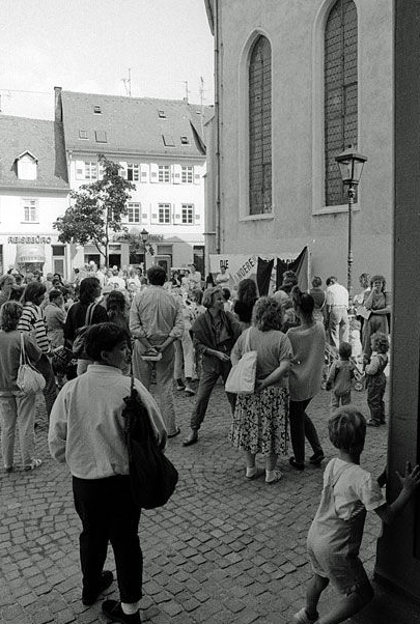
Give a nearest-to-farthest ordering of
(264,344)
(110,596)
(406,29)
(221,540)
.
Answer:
1. (406,29)
2. (110,596)
3. (221,540)
4. (264,344)

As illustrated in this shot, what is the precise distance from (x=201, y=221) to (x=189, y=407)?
128 ft

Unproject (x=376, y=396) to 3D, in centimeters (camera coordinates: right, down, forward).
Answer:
(210, 106, 674)

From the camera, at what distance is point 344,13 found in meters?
15.3

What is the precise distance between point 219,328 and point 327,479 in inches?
140

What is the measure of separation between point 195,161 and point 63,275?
589 inches

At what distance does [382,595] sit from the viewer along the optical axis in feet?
9.79

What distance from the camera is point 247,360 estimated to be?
4.92 m

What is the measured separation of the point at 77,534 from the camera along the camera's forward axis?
4.32 meters

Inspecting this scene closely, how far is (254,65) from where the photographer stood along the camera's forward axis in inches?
745

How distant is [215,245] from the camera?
21535 mm

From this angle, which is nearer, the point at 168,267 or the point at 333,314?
the point at 333,314

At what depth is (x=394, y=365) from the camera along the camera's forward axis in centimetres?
288

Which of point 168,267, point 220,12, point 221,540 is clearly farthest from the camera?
point 168,267

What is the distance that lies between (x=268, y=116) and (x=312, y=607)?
1794 centimetres

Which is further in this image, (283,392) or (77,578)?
(283,392)

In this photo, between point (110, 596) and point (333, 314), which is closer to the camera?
point (110, 596)

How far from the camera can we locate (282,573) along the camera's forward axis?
3.67 metres

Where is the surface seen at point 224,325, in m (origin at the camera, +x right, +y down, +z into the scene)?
(0.17, 0.16, 6.25)

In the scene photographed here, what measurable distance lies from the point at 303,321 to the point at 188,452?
1957 millimetres

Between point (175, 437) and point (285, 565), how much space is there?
2.86 m

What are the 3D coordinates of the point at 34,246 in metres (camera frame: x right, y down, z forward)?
(-13.08, -4.96, 40.25)

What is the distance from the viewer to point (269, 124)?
1862 centimetres
